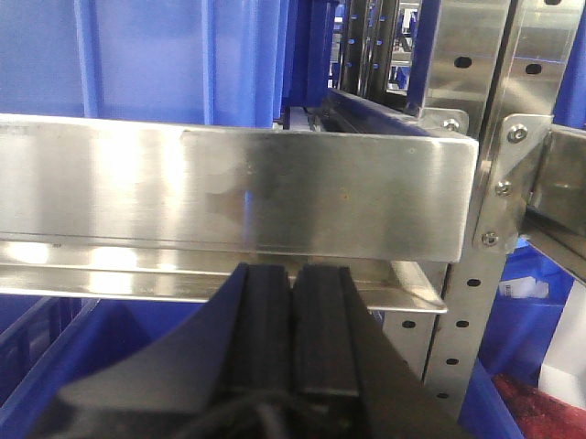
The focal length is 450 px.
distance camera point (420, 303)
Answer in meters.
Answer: approx. 0.264 m
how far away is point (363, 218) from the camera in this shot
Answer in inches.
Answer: approx. 9.4 in
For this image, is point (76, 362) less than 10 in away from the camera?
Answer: no
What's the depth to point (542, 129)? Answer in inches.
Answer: approx. 14.1 in
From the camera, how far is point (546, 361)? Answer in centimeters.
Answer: approx. 88.7 cm
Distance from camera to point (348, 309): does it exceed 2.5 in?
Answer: yes
